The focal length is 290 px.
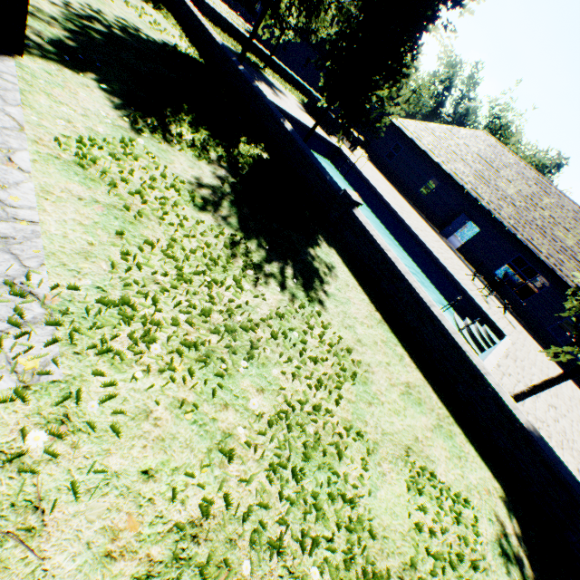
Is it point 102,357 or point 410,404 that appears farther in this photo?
point 410,404

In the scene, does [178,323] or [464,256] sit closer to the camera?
[178,323]

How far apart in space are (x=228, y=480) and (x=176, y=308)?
1650 mm

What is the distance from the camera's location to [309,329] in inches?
166

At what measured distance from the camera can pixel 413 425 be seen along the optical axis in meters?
4.30

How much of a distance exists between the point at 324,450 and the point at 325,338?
1.64m

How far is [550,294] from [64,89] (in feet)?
85.9

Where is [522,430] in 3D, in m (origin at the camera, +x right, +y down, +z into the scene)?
(3.94, 2.37, 4.92)

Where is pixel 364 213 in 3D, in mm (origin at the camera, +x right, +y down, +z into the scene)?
(4620, -4732, 17922)

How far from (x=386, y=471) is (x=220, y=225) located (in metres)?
3.99

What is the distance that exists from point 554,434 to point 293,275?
933 centimetres

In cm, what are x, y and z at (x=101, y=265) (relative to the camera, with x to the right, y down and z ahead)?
(-181, -24, 279)

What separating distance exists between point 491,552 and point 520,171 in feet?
96.1

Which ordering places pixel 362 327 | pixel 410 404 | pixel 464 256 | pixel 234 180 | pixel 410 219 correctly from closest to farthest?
pixel 410 404
pixel 362 327
pixel 234 180
pixel 410 219
pixel 464 256

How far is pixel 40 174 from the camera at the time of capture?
3020 mm

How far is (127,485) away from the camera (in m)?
1.89

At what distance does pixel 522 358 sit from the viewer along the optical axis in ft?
40.7

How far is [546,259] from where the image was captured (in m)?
19.8

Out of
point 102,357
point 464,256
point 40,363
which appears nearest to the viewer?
point 40,363

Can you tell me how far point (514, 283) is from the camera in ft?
94.6

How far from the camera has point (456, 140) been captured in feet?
84.1

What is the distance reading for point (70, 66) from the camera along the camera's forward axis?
4.74 metres
